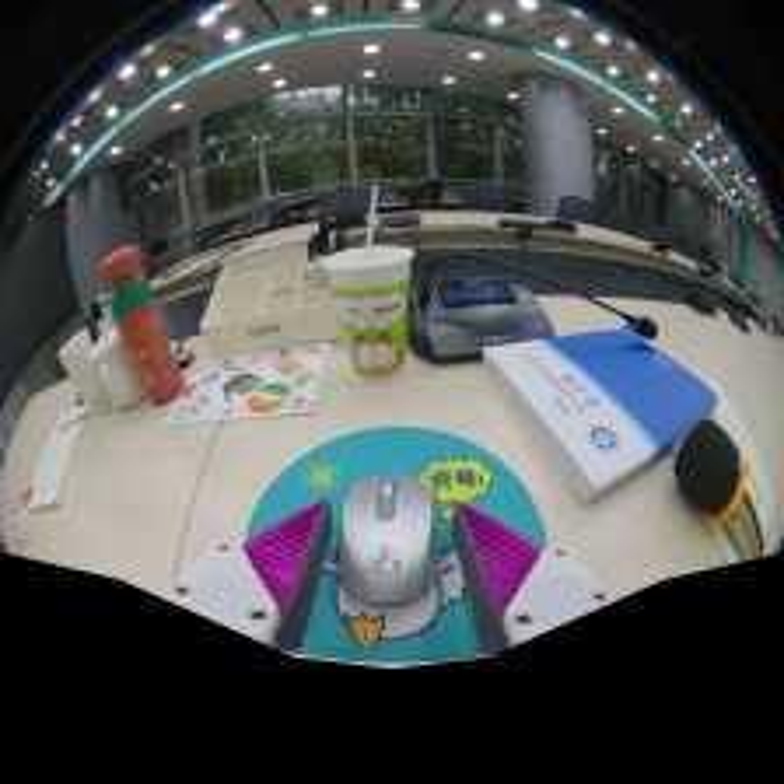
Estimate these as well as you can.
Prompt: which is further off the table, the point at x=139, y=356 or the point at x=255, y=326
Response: It's the point at x=139, y=356.

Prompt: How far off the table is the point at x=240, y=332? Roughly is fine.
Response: It's 4 cm up.

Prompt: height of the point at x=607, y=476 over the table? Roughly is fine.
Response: Its height is 3 cm.

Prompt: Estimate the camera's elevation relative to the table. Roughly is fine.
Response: The camera is at 20 cm.

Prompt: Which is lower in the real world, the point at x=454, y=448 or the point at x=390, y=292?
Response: The point at x=454, y=448 is lower.

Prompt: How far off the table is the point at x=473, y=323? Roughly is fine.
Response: Its height is 3 cm.

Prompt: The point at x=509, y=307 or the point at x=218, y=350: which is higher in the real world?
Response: The point at x=509, y=307 is higher.

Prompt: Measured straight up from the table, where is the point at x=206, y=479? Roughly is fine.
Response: Its height is 0 cm.

